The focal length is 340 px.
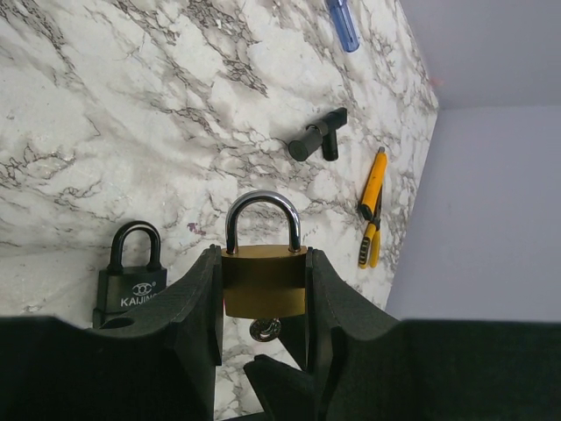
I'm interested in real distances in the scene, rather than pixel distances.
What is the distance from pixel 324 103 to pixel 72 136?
328mm

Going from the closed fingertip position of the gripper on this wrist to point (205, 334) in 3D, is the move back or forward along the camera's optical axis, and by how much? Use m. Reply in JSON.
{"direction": "back", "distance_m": 0.052}

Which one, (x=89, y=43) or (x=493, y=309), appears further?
(x=493, y=309)

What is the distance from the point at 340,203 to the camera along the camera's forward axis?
0.553m

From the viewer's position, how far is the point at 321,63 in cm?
45.8

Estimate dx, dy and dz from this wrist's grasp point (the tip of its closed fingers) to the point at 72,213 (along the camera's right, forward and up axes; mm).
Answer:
(-150, 104, 20)

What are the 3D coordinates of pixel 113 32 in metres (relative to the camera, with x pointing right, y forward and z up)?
(-0.128, 0.255, 0.137)

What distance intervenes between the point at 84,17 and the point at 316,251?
239mm

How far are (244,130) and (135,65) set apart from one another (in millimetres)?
129

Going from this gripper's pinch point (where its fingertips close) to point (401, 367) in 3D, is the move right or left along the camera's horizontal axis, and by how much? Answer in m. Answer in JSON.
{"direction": "right", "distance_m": 0.021}

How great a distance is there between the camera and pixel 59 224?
248 mm

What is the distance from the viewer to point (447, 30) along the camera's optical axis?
2.119 ft

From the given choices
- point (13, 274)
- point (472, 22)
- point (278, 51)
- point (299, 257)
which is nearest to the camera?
point (299, 257)

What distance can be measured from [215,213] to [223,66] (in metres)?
0.147

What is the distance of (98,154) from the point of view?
261mm

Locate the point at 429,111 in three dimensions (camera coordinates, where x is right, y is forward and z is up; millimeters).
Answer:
(350, 815, 246)

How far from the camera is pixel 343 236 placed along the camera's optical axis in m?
0.578

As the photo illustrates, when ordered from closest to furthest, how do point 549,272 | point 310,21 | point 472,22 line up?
point 310,21
point 472,22
point 549,272

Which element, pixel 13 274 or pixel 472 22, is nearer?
pixel 13 274

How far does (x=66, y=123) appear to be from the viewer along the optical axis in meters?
0.241

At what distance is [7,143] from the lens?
0.715ft

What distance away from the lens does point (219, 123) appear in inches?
13.56

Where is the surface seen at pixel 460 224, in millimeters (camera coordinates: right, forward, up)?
(402, 775, -23)

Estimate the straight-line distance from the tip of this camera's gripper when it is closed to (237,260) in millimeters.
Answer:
17

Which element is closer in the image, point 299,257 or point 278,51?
point 299,257

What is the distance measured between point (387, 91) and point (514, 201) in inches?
14.95

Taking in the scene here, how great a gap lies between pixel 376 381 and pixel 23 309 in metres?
0.276
